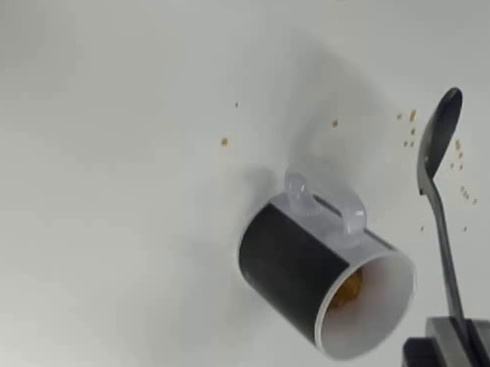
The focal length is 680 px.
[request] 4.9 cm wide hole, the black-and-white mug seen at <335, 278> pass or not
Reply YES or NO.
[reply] NO
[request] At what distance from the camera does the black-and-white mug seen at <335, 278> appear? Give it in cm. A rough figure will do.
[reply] 42
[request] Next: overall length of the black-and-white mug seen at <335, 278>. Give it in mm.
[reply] 126
